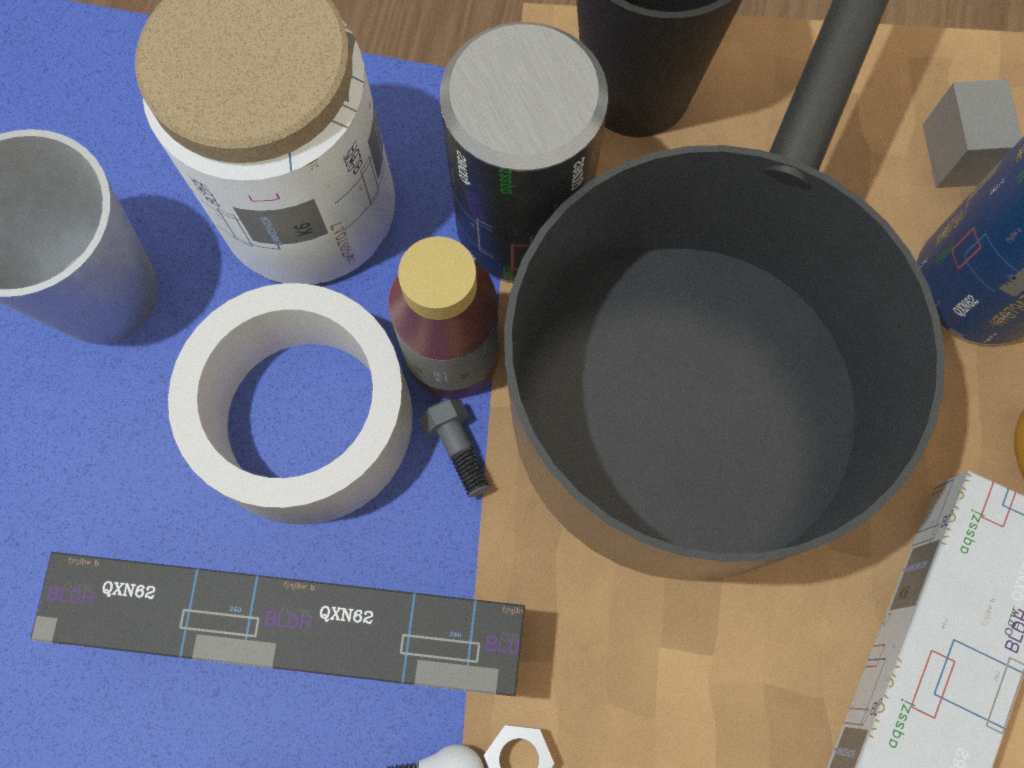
In this image, the depth of the pot seen at (725, 345) is roughly 48.8 cm.
The camera is separated from point (987, 23) by 131.9 cm.
Measured from the camera, the block seen at (971, 131) is 48.1 cm away.
Of the pair the bolt seen at (456, 442) and point (574, 167), the one farther out is the bolt seen at (456, 442).
Of point (589, 143) and point (450, 227), the more distant from the viewpoint is point (450, 227).
Looking at point (98, 126) and point (872, 381), the one further back is point (98, 126).
In camera coordinates, the cup seen at (59, 232) has a depth of 48.4 cm.
